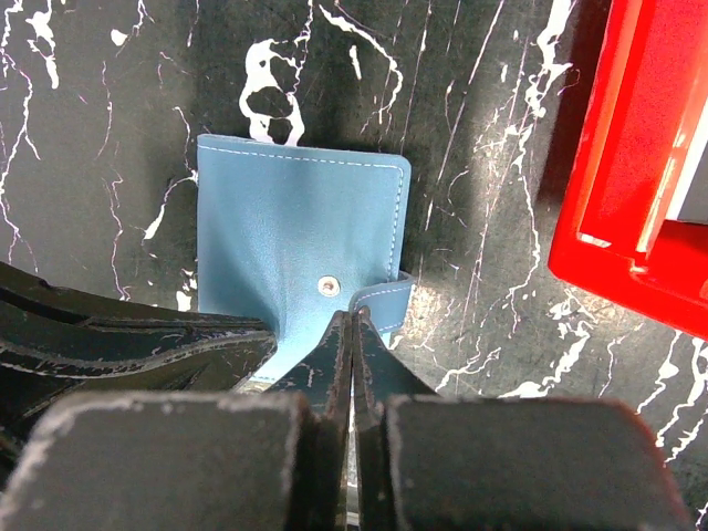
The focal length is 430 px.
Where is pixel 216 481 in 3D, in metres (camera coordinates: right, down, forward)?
(-0.010, 0.015, 0.031)

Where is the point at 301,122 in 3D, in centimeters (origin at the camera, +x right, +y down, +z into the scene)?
(-2.2, -5.6, 16.4)

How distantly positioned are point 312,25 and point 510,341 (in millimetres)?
146

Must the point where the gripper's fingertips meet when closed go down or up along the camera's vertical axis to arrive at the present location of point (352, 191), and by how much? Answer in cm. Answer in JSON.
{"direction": "up", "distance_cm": 4.7}

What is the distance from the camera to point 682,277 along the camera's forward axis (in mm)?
119

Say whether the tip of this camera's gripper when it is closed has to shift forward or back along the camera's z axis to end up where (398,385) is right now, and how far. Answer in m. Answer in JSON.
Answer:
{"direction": "back", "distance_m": 0.064}

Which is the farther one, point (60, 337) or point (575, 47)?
point (575, 47)

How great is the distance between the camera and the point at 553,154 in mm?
156

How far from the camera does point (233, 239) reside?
0.166 meters

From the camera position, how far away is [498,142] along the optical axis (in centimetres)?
15.7

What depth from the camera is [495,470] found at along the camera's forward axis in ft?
0.102

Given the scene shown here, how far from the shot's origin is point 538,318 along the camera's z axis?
180 millimetres

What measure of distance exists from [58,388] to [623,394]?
206 millimetres

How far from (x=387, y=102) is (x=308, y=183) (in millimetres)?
42

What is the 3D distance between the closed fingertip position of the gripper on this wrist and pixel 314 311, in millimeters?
29

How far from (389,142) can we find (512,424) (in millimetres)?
142

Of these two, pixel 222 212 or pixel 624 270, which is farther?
pixel 222 212

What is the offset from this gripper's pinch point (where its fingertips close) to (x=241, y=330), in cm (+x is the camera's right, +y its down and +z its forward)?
(-4.2, 0.3, 1.2)

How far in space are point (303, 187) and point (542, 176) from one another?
88 mm

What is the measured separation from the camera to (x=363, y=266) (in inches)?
6.46

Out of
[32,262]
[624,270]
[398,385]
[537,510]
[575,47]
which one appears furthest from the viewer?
[32,262]

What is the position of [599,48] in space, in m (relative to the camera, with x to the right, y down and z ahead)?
(0.080, -0.074, 0.143)

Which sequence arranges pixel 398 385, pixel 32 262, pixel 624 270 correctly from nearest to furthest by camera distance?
1. pixel 398 385
2. pixel 624 270
3. pixel 32 262

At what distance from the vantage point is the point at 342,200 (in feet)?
0.512

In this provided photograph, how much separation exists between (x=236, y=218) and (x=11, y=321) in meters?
0.084

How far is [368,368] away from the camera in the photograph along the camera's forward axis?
0.094m

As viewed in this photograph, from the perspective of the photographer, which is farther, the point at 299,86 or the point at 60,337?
the point at 299,86
